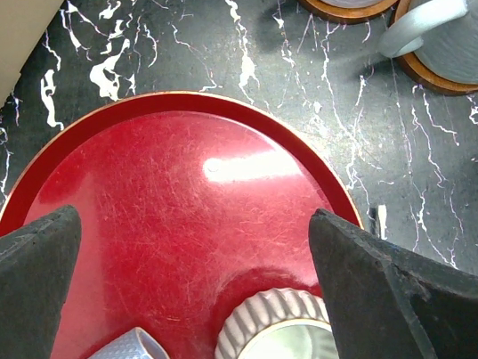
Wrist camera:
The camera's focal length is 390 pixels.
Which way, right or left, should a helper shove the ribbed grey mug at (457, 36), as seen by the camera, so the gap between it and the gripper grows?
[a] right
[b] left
a
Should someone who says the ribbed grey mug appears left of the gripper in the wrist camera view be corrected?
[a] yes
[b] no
a
